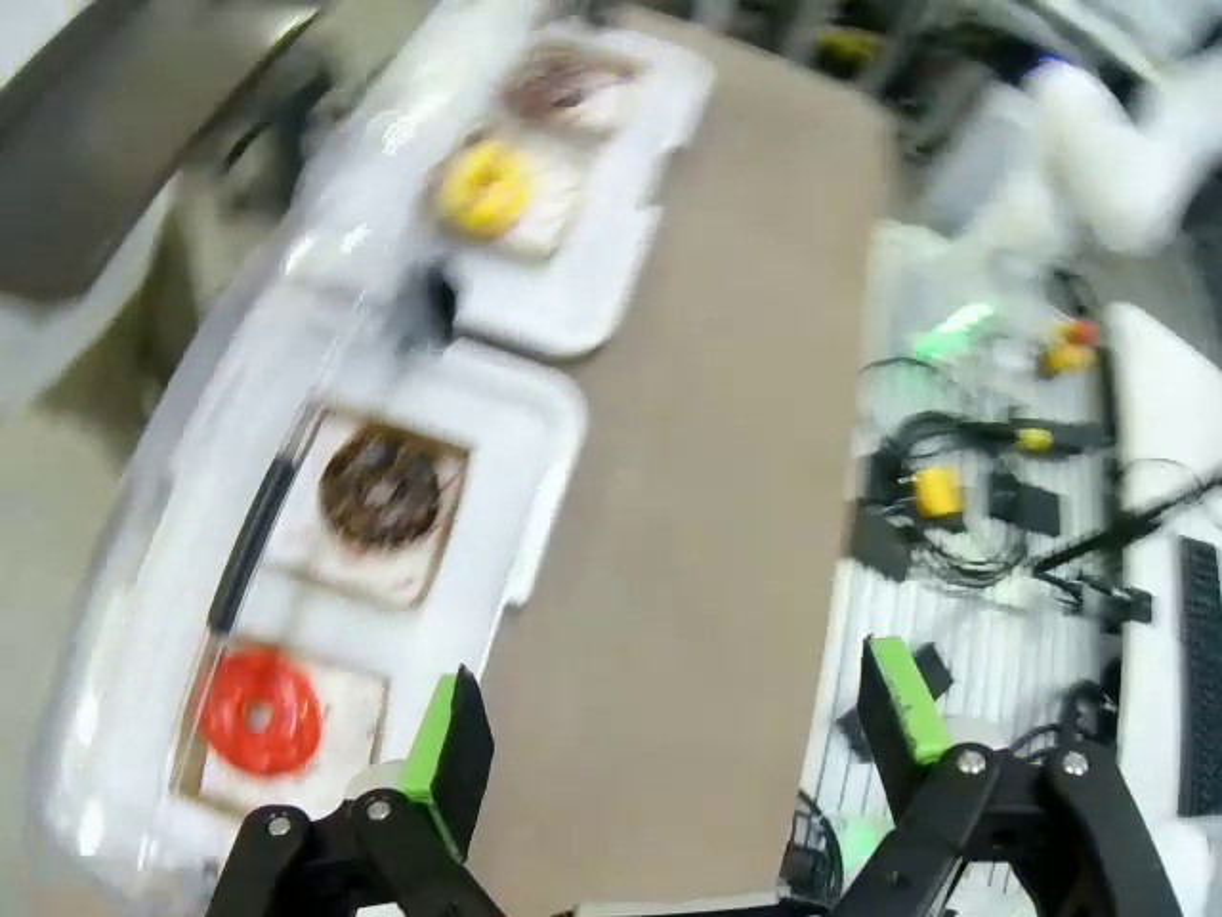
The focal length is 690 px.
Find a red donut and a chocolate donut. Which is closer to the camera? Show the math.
Red donut: pixel (260, 721), depth ≈ 41.1 cm
Chocolate donut: pixel (379, 491), depth ≈ 49.0 cm
Depths: 41.1 < 49.0
Closer to the camera: red donut
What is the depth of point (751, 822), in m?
0.484
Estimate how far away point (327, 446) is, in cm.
51.2
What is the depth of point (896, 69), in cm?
201.5
